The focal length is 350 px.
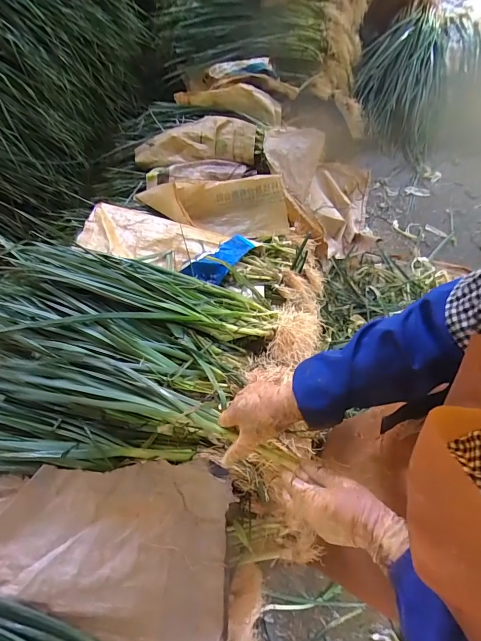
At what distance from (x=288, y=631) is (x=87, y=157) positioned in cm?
184.5

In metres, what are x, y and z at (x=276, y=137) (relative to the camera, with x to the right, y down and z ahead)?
(0.135, -0.691, 1.327)

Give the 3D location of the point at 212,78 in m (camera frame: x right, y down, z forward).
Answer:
(-0.111, -0.966, 1.408)

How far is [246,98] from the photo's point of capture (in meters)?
1.35

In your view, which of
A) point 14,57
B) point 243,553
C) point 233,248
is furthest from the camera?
point 14,57

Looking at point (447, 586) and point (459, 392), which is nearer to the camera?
point (447, 586)

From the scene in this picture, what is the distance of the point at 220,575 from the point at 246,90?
1482mm

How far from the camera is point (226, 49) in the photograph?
1383 mm

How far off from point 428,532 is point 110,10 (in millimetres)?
1769

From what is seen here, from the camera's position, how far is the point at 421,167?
1803 millimetres

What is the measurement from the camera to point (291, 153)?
1.35 m

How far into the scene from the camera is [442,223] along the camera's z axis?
168.7 cm

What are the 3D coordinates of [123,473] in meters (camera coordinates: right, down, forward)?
(-0.215, 0.281, 0.647)

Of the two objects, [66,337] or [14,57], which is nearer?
[66,337]

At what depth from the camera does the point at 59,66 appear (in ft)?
4.05

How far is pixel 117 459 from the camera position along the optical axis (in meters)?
0.65

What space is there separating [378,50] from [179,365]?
2.02 m

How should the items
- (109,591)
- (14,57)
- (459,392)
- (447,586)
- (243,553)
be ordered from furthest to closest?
1. (14,57)
2. (243,553)
3. (109,591)
4. (459,392)
5. (447,586)

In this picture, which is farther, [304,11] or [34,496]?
[304,11]

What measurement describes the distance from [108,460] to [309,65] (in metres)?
1.56

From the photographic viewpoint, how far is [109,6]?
1.29 metres

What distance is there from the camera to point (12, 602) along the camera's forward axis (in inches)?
23.78

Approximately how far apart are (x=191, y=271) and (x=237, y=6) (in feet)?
3.55
